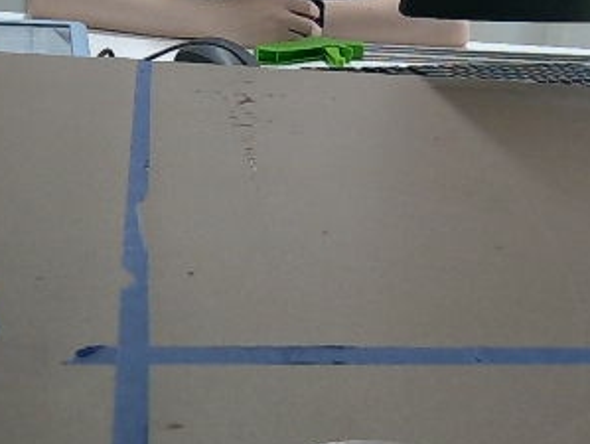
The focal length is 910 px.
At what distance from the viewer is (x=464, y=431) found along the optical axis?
0.271 meters

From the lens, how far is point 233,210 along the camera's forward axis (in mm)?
409

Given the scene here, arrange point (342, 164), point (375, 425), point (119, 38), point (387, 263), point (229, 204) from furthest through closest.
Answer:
point (119, 38)
point (342, 164)
point (229, 204)
point (387, 263)
point (375, 425)

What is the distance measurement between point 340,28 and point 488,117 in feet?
2.242

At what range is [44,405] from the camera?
262 mm

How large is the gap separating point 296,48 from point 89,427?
93.5 cm

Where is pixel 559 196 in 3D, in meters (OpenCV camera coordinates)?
(0.136, -0.013, 0.471)

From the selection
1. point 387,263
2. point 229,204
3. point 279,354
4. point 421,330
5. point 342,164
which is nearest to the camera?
point 279,354

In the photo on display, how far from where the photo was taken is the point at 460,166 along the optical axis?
50.1 cm

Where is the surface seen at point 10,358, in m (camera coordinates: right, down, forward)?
(-0.087, 0.042, 0.283)

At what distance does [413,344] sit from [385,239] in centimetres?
8.8

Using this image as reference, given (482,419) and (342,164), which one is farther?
(342,164)

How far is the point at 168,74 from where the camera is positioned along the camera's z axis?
0.626 metres

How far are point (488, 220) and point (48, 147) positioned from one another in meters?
0.222

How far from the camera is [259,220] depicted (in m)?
0.403

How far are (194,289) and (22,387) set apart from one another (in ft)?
0.274

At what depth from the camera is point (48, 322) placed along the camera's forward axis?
305 millimetres

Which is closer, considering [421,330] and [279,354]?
[279,354]

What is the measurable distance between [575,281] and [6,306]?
0.221 m

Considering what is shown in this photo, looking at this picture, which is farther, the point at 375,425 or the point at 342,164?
the point at 342,164

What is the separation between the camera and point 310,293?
1.125 ft

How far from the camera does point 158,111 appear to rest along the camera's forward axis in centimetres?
54.0

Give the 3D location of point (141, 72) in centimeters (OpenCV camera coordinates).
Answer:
(-10.5, -10.3, 61.9)
